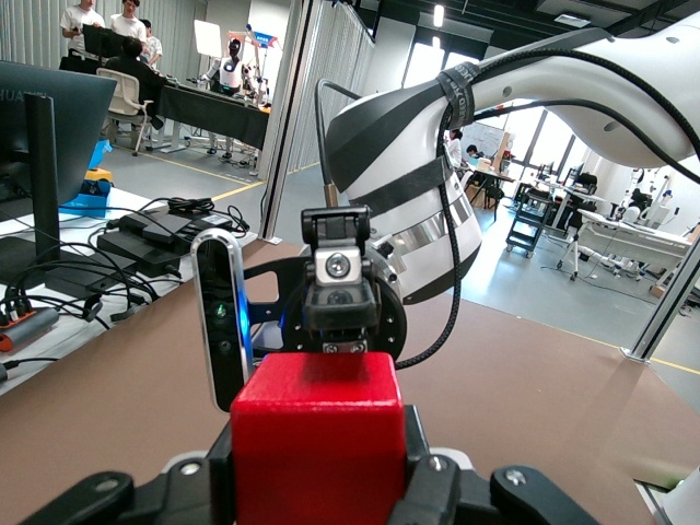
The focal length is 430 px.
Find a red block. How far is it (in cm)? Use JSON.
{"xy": [319, 448], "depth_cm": 11.6}
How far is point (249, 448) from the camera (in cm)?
11.6
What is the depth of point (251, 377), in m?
0.134
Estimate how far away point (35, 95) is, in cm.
74.5
